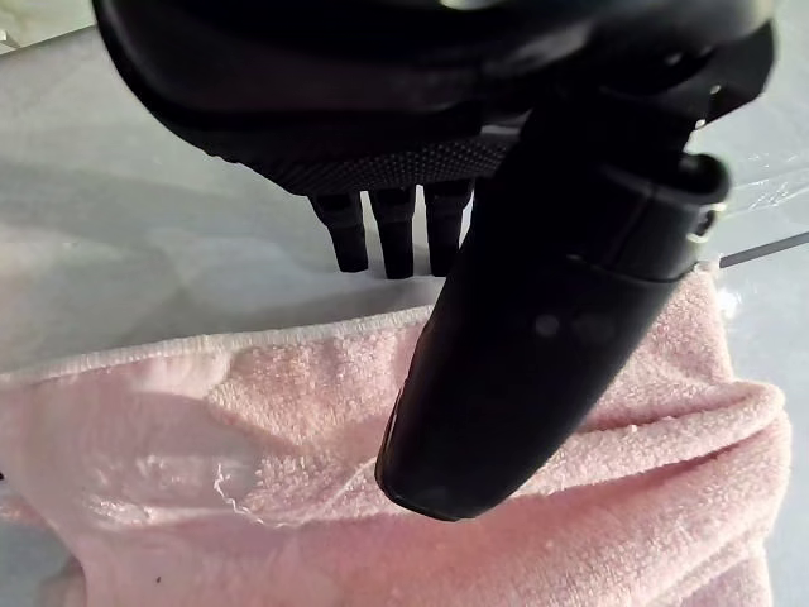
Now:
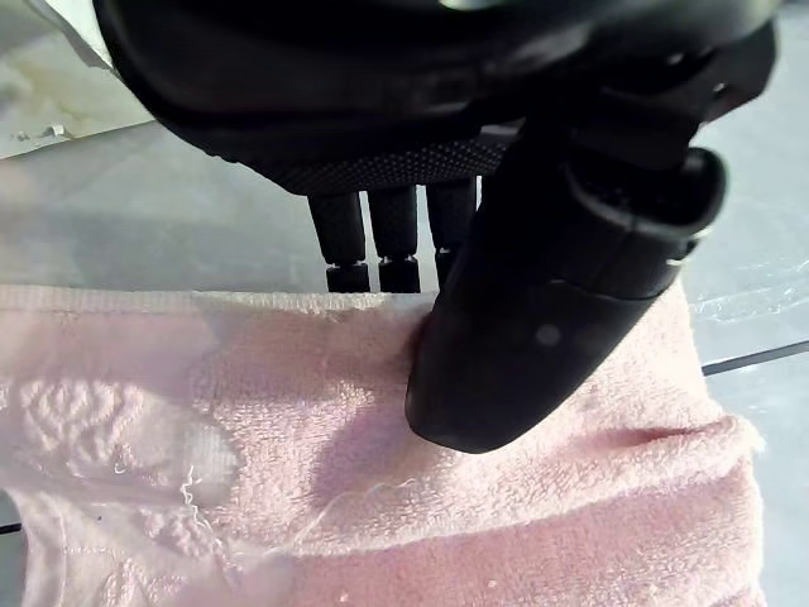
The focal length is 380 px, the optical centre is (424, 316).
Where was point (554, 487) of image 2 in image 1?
hidden
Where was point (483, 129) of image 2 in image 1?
on the gripper
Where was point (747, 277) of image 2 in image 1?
[747, 169]
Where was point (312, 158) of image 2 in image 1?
on the gripper
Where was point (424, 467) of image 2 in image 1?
hidden
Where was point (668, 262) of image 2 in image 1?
on the gripper
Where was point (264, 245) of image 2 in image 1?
hidden
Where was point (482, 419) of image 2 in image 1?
on the gripper
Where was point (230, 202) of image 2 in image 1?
hidden
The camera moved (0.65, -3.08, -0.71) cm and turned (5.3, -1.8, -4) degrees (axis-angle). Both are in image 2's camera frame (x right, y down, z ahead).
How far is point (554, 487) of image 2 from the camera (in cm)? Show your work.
Match in image 1: hidden, so can't triangulate
Depth ~ 13.2 cm
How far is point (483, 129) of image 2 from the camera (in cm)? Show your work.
Match in image 1: it moves with the camera, so can't triangulate
Depth ~ 5.5 cm
